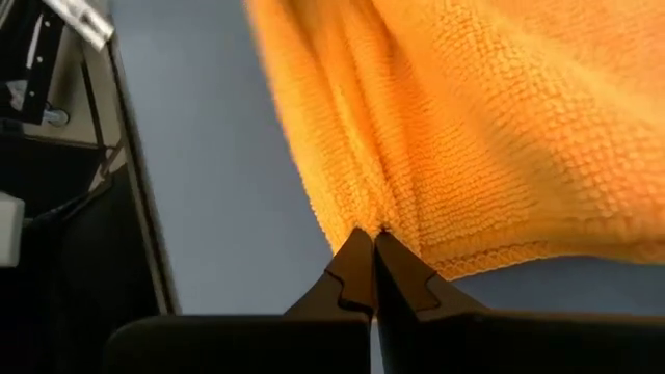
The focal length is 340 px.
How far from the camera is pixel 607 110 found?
0.08m

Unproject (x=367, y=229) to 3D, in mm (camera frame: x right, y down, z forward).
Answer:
(10, 12, 98)

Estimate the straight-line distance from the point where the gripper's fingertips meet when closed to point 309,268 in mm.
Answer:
51

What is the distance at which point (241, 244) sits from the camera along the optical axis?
17.1cm

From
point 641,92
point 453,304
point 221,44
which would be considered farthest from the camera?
point 221,44

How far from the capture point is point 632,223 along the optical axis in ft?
0.26

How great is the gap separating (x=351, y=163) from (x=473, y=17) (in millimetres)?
56

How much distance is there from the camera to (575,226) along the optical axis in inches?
3.45

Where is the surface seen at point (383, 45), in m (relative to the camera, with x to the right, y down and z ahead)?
(0.018, -0.051, 0.119)

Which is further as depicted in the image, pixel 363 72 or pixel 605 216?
pixel 363 72

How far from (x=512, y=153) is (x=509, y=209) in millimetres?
16

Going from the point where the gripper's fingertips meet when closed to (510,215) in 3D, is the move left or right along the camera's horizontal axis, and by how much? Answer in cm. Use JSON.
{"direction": "right", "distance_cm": 4.1}

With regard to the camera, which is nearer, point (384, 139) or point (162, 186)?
point (384, 139)

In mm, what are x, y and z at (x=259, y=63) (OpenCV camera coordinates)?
(-39, -66, 178)

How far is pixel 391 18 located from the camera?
117 millimetres

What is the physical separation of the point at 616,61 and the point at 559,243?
53mm

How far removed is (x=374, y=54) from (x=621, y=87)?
7.1cm

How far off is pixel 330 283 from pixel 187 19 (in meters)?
0.21

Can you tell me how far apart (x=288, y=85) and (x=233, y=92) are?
7.8 centimetres

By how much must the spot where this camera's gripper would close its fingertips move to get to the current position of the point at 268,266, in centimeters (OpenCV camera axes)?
(-4.1, 1.9, 5.3)

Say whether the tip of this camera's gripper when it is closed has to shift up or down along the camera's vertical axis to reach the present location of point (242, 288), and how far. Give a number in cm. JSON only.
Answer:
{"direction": "down", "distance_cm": 3.2}

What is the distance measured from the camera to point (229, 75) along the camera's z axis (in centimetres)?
18.6

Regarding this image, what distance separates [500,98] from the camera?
0.306 feet

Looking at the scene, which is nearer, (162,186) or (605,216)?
(605,216)

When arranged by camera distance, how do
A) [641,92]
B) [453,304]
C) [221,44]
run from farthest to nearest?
[221,44]
[641,92]
[453,304]

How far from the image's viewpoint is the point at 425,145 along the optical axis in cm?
10.8

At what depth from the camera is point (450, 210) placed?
0.10 metres
